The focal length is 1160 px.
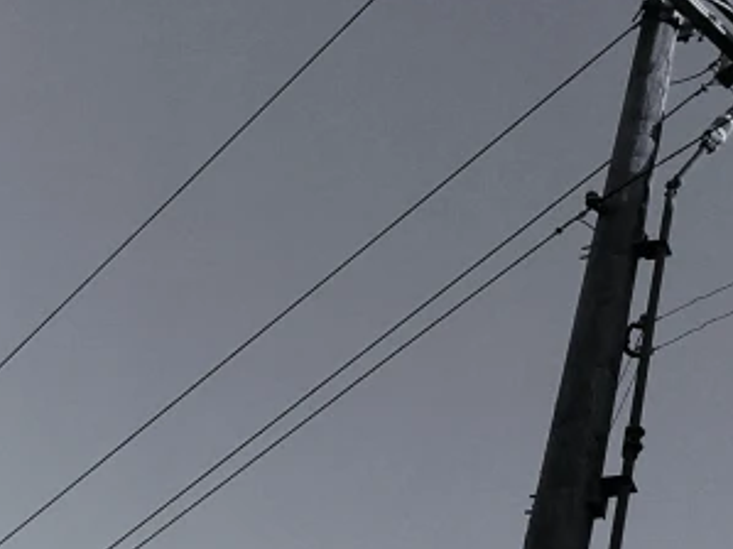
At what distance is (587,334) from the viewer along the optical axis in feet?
16.9

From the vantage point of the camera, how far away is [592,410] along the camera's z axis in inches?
193

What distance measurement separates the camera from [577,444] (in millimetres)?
4800

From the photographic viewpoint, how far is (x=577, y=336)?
5178 millimetres

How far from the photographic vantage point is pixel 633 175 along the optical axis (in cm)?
581

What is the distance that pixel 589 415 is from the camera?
4.88 metres

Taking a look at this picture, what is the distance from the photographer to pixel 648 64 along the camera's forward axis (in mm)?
6528

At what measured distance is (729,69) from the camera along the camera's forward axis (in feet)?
25.3
